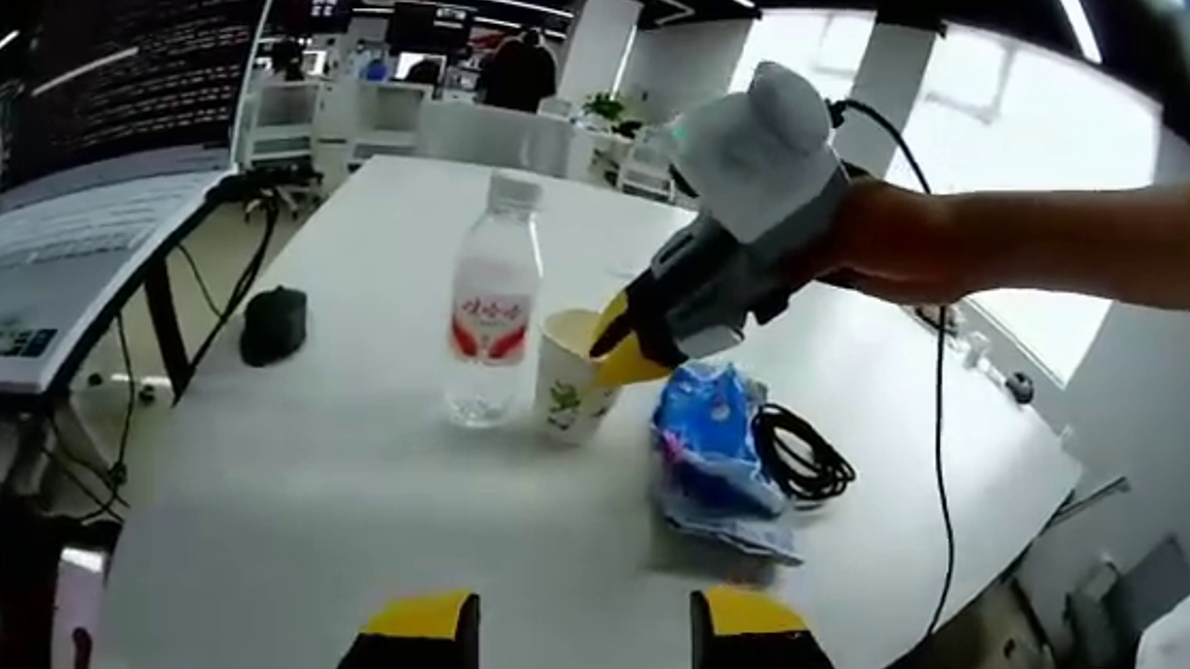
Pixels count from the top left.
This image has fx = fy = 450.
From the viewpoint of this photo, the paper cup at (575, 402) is 31.0 cm away.
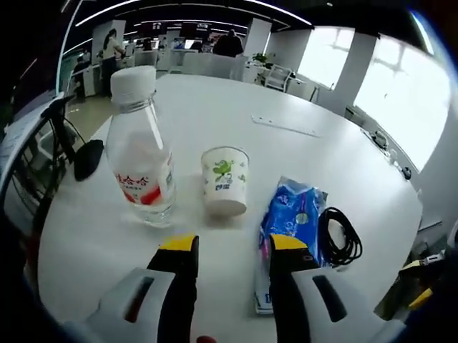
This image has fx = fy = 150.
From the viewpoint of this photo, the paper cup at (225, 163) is 18.9 cm away.
